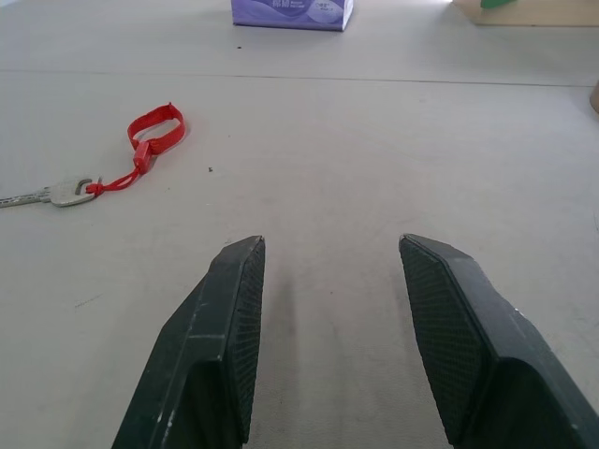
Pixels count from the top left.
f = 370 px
Input: Give a pixel on the strap, and its distance along the optical axis in cm. It may not be in the frame, in which case answer "unknown".
Output: (155, 129), 21.4 centimetres
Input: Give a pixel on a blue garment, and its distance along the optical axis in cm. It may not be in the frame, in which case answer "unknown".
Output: unknown
Input: The surface at (484, 216): how much farther than the surface at (555, 277)? Tell me briefly.
Output: 2.4 centimetres behind.
Input: how far between the surface at (551, 137) and the surface at (229, 274)
Tell me briefly.
Output: Around 20.6 centimetres.
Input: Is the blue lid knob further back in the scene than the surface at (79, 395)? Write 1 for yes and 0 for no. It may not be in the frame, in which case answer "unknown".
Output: unknown
